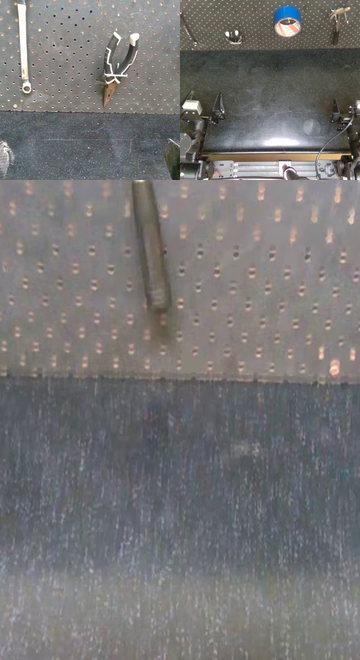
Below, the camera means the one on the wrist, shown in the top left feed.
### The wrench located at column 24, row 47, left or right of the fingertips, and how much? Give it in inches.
left by 5.0 in

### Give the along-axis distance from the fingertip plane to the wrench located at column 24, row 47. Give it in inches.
9.3 in

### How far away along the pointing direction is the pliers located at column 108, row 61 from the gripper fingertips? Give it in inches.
8.6 in

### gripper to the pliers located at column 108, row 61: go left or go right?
right

